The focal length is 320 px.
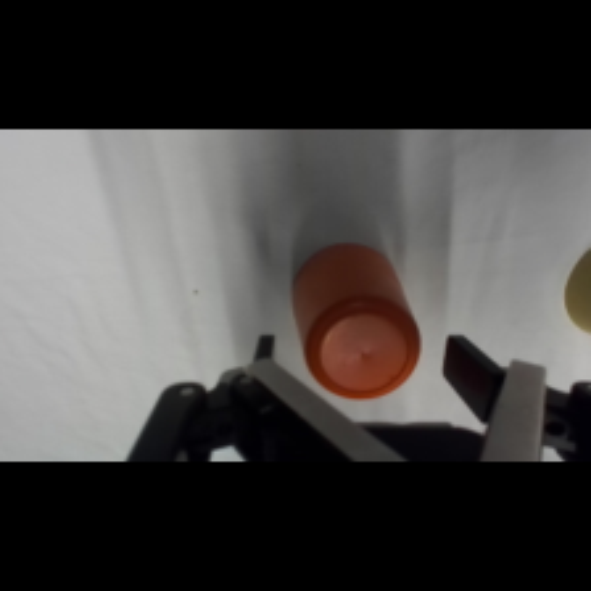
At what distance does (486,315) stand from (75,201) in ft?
0.975

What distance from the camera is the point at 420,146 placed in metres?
0.197

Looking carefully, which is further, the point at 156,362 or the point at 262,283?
the point at 156,362

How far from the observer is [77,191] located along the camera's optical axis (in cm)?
21.3

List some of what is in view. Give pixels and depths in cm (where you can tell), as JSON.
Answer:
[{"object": "yellow cup", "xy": [579, 299]}, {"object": "orange cup", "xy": [354, 325], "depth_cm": 15.1}]

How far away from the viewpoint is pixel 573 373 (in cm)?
24.2

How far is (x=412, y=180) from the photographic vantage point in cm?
20.4

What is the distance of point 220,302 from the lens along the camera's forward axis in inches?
9.22

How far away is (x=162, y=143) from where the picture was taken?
0.202 metres

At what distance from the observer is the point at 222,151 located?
202 millimetres

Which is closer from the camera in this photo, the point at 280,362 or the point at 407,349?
the point at 407,349

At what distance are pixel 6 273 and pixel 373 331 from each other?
0.264 m

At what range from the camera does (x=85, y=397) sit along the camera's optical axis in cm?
26.5

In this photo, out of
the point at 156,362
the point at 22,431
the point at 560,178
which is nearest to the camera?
the point at 560,178

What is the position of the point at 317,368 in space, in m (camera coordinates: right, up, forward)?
(0.011, -0.034, 0.159)

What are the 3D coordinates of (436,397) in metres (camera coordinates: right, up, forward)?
(0.111, -0.077, 0.252)

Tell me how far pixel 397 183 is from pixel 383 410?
17.3 cm

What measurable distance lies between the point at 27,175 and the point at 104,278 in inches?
3.14
